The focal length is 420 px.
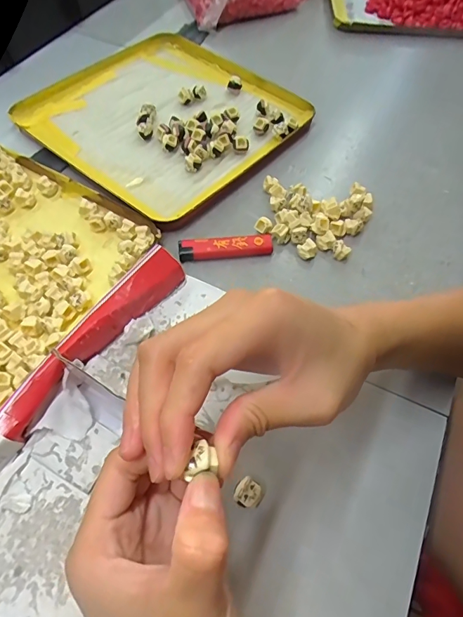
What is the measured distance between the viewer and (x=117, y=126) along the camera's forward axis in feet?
1.424

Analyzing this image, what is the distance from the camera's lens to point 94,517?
0.575ft

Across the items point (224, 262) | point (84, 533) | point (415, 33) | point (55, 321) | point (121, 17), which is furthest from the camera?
point (121, 17)

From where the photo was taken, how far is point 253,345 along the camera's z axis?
0.565 ft

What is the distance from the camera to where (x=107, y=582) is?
16.6cm

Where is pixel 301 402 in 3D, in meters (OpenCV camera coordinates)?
(0.031, 0.041, 0.184)

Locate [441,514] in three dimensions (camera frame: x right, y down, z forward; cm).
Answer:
(18.7, 18.3, 37.8)

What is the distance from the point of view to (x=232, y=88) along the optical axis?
0.474m

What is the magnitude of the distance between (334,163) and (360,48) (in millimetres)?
265

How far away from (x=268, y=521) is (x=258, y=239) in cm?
21.2

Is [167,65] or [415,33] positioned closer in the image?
[167,65]

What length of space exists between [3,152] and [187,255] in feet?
0.672

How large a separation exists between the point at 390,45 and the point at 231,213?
394 millimetres

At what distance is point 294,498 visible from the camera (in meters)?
0.273

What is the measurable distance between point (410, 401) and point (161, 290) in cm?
19.8

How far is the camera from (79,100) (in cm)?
44.8

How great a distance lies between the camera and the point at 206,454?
16.6 centimetres

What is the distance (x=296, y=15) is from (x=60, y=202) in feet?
1.547

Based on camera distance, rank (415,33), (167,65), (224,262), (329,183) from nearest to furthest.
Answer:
1. (224,262)
2. (329,183)
3. (167,65)
4. (415,33)

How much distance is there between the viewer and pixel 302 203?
369 millimetres

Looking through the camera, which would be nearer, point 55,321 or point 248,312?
point 248,312

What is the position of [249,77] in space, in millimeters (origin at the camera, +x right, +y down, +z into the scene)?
(21, -270, 485)

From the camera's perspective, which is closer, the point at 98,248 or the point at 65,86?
the point at 98,248
